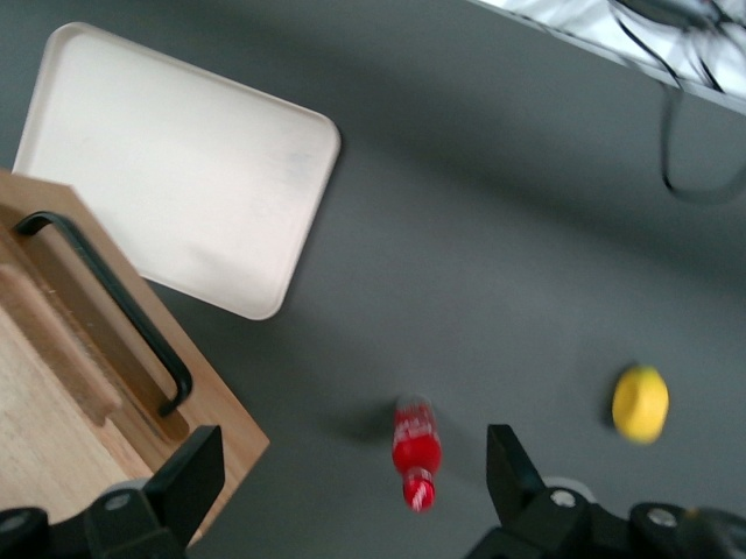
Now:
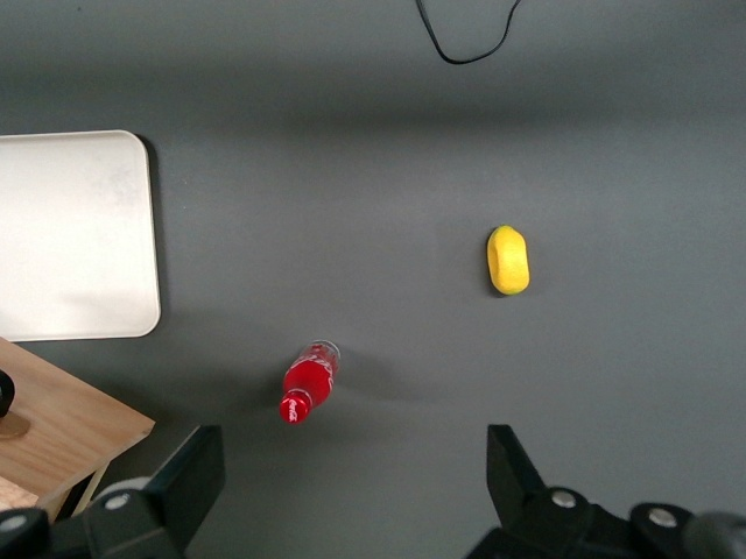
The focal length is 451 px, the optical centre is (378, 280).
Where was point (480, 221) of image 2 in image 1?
[625, 350]
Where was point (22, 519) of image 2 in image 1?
on the gripper
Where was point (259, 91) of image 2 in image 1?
[472, 135]
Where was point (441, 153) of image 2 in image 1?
[618, 270]
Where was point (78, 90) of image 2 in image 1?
[296, 57]
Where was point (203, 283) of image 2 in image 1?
[333, 294]
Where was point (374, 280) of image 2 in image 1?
[499, 362]
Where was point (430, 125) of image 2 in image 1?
[621, 239]
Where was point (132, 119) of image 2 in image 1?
[336, 107]
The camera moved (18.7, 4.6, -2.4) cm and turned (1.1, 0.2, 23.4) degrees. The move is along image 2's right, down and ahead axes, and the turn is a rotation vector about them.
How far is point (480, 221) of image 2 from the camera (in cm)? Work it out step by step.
Match in image 1: (625, 350)
Lens distortion: small
Without the rotation = (625, 350) rotated by (-1.1, -0.2, -23.4) degrees = (632, 255)
Shift in x = 632 - 480 = 152 px
Pixels from centre = 632 - 378 = 254 px
Depth = (focal length · move right - pixels from centre · move ahead) / shift = (451 · 18.7 - 254 · (-2.4)) / 152 = (8433.7 - (-609.6)) / 152 = 9043.3 / 152 = 59.5 cm
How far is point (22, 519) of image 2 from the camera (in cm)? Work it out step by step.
Match in image 1: it moves with the camera, so can't triangulate
Depth by eye ≈ 9.1 cm
